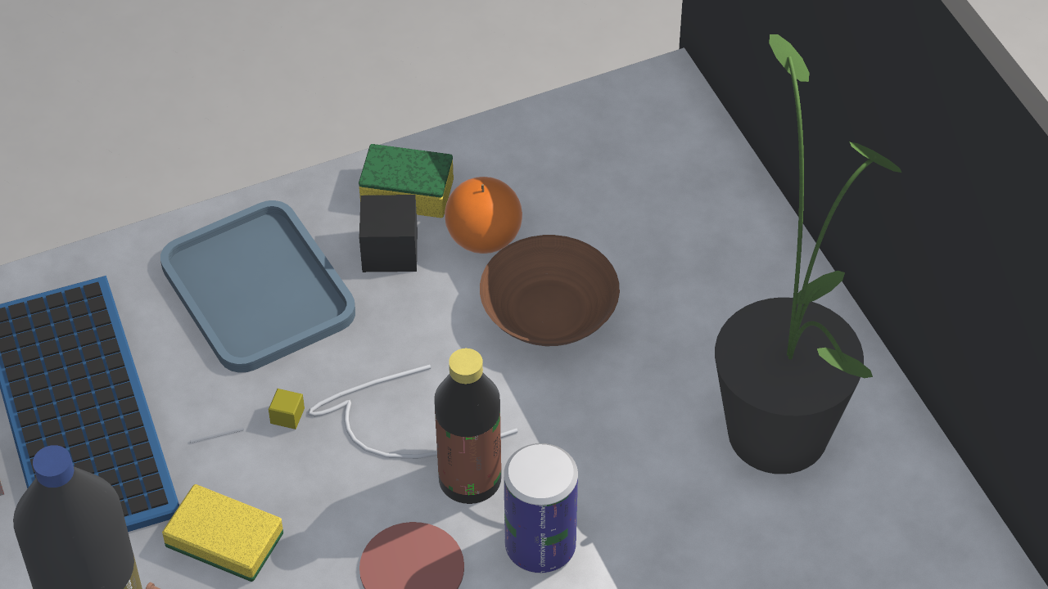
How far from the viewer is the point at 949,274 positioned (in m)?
2.089

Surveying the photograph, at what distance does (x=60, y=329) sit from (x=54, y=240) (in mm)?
1028

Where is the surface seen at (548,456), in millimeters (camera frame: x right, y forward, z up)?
(22, 2050, -144)

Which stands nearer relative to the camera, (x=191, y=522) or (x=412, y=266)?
(x=191, y=522)

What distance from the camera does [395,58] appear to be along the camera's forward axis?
3.499 m

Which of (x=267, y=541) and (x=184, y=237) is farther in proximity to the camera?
(x=184, y=237)

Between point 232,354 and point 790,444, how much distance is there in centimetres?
55.9

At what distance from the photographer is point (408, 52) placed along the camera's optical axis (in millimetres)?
3507

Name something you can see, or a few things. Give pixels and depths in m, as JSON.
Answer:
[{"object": "bottle", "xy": [467, 430], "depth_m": 2.071}, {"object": "keyboard", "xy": [83, 395], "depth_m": 2.223}]

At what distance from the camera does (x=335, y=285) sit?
2.316m

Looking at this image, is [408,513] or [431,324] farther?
[431,324]

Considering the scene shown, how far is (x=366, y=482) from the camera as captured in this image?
217.9 centimetres

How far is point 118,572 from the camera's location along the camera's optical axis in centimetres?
190.4

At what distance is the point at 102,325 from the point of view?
7.479 feet

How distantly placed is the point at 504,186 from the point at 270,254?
9.87 inches

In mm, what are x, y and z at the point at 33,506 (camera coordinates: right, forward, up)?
(-393, 1843, -170)

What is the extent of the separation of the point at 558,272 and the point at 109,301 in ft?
1.483

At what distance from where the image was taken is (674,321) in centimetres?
230.0
